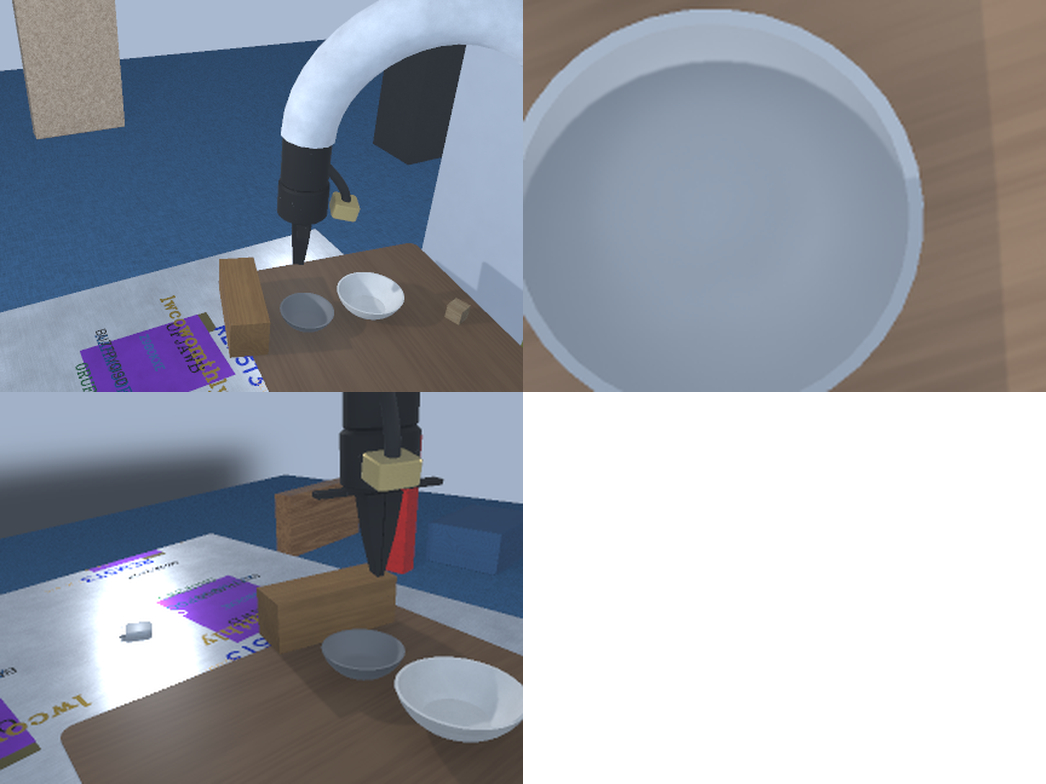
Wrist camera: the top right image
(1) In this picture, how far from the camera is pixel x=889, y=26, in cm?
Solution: I'd estimate 20.5 centimeters.
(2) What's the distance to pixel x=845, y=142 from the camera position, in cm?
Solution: Approximately 19.5 centimeters.
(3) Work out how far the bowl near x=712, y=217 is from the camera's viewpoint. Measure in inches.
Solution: The camera is 8.0 inches from the bowl near x=712, y=217.
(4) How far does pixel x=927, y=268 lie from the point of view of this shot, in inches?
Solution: 8.5 inches.
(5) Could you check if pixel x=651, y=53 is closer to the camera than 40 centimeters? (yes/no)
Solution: yes
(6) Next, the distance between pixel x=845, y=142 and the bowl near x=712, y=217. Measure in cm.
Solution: Somewhere around 3.5 centimeters.
